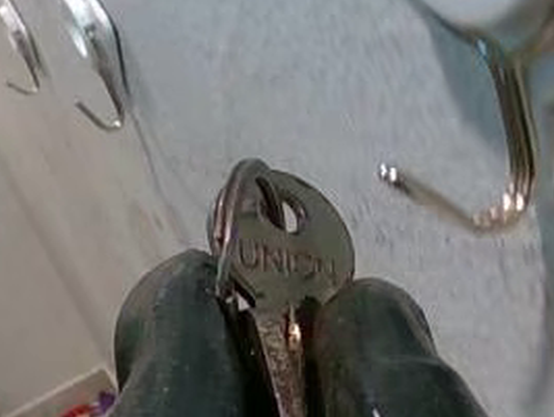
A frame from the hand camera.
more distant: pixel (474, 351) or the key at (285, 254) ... Pixel (474, 351).
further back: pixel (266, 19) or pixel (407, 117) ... Pixel (266, 19).
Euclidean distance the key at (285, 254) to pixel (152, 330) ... 0.028 m.
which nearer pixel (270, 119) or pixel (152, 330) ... Pixel (152, 330).
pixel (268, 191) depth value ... 0.111 m.
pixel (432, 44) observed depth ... 0.132 m.
